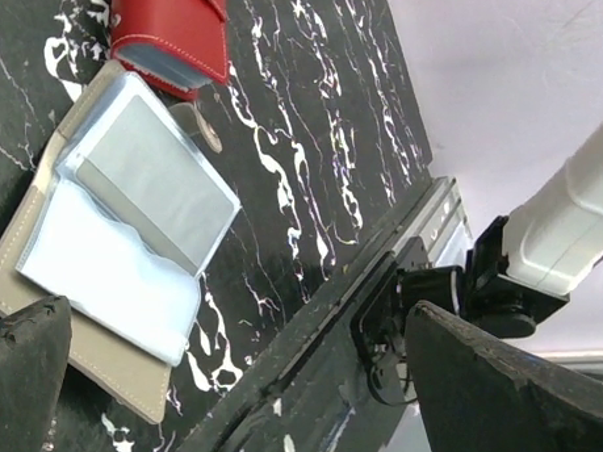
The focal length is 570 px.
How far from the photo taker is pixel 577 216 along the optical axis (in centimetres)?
41.8

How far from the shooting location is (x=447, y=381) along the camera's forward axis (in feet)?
0.402

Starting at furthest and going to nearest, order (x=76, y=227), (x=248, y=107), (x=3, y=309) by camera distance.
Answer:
(x=248, y=107) → (x=76, y=227) → (x=3, y=309)

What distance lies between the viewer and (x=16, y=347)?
109mm

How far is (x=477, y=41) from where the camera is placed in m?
0.710

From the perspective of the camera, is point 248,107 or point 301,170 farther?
point 301,170

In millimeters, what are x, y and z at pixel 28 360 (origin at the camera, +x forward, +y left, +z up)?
(115, 58, -29)

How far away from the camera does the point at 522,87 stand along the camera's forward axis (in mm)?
714

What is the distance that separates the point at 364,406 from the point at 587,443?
42.3 centimetres

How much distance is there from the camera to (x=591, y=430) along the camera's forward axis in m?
0.074

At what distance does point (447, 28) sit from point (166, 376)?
603 mm

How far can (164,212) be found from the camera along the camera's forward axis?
27.9cm

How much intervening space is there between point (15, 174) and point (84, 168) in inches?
1.17

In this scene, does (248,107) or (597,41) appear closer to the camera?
(248,107)

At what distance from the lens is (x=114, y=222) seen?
10.06 inches

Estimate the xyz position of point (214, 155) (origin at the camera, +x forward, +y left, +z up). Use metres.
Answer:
(0.362, 0.056, 0.045)

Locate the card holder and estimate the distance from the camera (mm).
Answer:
(172, 1), 298 mm

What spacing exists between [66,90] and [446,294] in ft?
1.215
